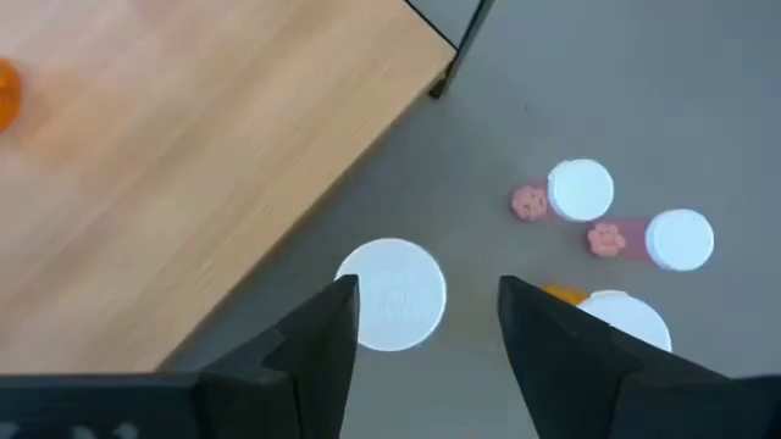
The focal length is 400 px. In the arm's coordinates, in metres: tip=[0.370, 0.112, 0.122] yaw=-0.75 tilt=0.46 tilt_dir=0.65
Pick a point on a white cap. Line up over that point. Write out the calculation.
White cap: pixel (403, 288)
Where the gripper would land: (408, 283)
Gap right in the picture: about -0.002 m
Gap up in the picture: about -0.002 m
Picture right, in the arm's axes = (cos(yaw), sin(yaw)) = (cos(-0.75), sin(-0.75)) = (0.732, -0.682)
Picture up, in the arm's axes = (-sin(yaw), cos(yaw)) = (0.682, 0.732)
Move = gap right * picture right + gap up * picture up = -0.002 * (0.732, -0.682) + (-0.002) * (0.682, 0.732) = (-0.003, 0.000) m
New position = tip + move = (0.370, 0.112) + (-0.003, 0.000) = (0.367, 0.112) m
Length of the move = sqrt((-0.003)^2 + 0.000^2) = 0.003 m
Lined up to begin with (within 0.02 m)? 0.003 < 0.02, so yes
